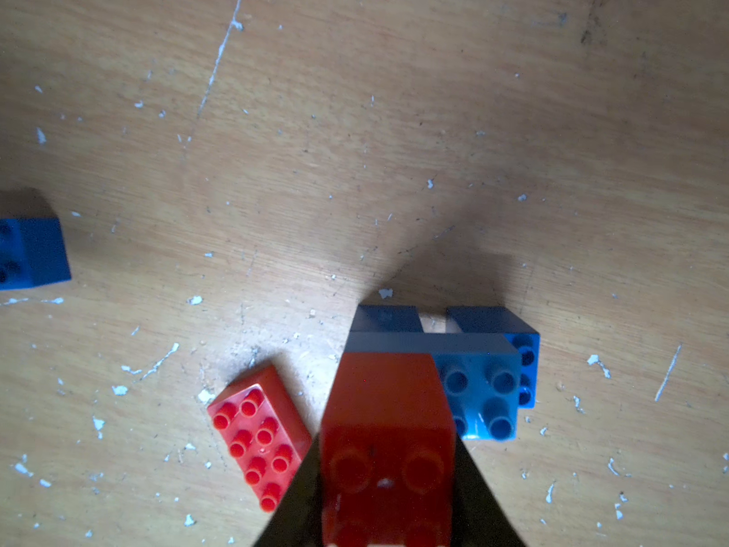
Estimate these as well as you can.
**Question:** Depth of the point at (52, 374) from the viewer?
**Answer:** Estimated at 0.181 metres.

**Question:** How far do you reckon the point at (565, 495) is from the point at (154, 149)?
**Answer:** About 0.284 metres.

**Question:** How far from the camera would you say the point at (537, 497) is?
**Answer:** Approximately 0.174 metres.

